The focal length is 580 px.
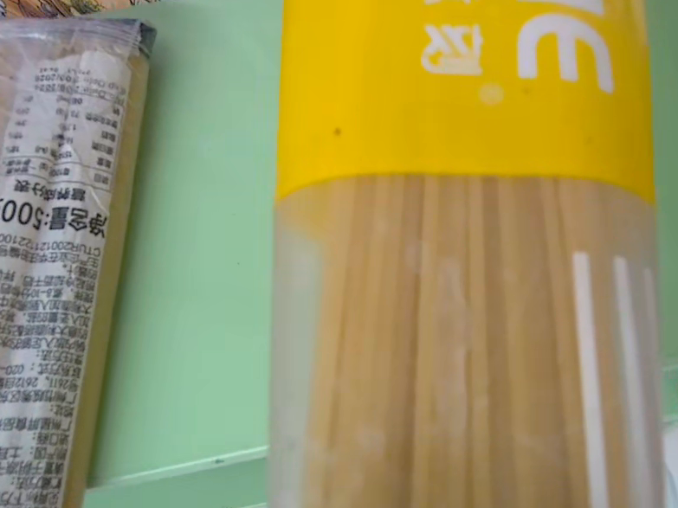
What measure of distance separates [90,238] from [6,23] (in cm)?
9.2

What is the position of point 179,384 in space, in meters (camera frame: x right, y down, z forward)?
(-0.051, 0.042, 0.213)

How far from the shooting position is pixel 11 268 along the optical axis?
20.8cm

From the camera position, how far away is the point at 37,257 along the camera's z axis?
0.214 m

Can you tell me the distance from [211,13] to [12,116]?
92 mm

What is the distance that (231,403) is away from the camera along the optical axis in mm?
206

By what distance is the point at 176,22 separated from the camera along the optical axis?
28.1 cm

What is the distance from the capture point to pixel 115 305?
0.230 meters

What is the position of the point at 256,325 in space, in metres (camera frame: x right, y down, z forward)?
(-0.026, 0.024, 0.215)

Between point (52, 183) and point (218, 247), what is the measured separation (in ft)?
0.186

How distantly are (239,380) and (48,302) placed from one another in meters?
0.063

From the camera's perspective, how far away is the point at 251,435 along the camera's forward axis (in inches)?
7.88

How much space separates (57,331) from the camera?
204 millimetres

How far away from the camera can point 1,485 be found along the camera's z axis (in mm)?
185

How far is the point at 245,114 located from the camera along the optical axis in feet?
0.829

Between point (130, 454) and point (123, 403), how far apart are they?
16mm

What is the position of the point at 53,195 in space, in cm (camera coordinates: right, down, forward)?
(-9.3, -1.8, 22.3)

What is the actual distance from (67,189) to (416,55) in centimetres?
17.4
